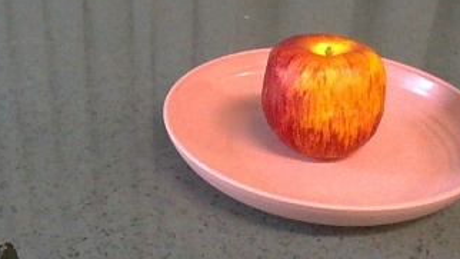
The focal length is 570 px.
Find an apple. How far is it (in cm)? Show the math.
Location: (325, 96)
Opposite edges: (313, 158), (333, 35)
Size in the image = √((333 − 313)² + (158 − 35)²) = 125 px
Actual size ≈ 7.2 cm
Depth = focal length × actual size / size in the image = 570 × 7.2 / 125 = 32.8 cm
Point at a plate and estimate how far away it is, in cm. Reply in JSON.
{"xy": [426, 168], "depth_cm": 32.8}
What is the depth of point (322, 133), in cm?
31.2
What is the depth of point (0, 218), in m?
0.30
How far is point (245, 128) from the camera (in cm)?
36.9
